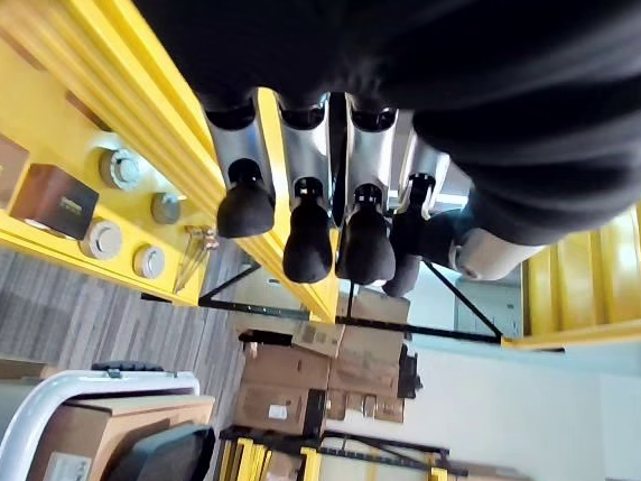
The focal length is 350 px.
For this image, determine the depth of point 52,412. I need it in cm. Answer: 40.2 centimetres
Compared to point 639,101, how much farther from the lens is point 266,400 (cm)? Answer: 196.5 centimetres
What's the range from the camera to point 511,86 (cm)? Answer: 9.0 centimetres
